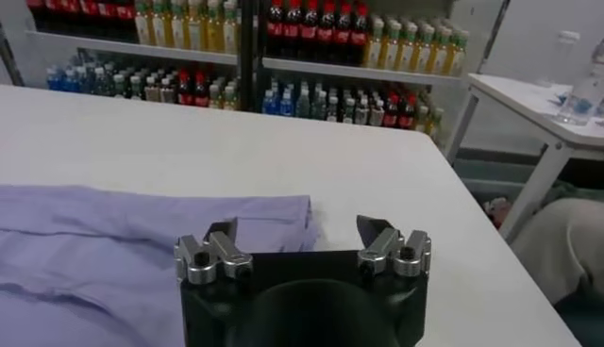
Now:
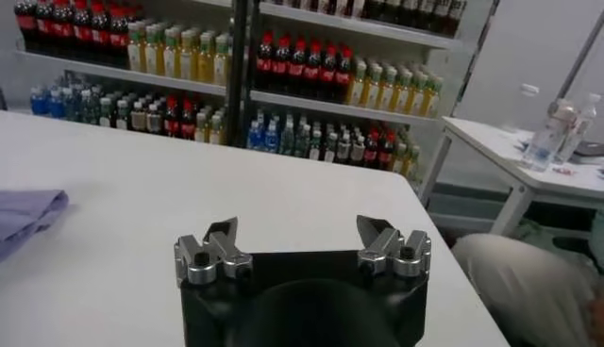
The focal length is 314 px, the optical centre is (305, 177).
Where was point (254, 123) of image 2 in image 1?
[268, 93]
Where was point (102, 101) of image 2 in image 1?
[115, 78]
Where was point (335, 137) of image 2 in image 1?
[352, 102]
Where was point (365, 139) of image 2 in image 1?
[384, 103]
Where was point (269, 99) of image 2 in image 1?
[282, 66]
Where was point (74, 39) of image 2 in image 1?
[81, 14]
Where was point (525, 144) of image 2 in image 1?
[562, 98]
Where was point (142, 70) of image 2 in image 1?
[152, 43]
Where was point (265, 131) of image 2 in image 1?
[280, 100]
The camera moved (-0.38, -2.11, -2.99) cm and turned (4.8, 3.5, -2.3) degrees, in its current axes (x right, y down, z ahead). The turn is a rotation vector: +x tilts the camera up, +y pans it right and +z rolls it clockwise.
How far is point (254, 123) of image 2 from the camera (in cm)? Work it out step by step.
Match in image 1: (268, 93)
Lens distortion: small
With the camera's turn undone = (268, 93) rotated by (-4.8, -3.5, 2.3) degrees = (252, 118)
Shift in y = 118 - 123 = -5 px, too small to triangulate
Estimated depth ≈ 149.3 cm
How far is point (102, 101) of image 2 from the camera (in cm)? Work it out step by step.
Match in image 1: (115, 78)
Lens distortion: small
With the camera's turn undone = (115, 78) rotated by (-4.8, -3.5, 2.3) degrees = (97, 95)
Shift in y = 95 - 101 = -6 px, too small to triangulate
Estimated depth ≈ 141.7 cm
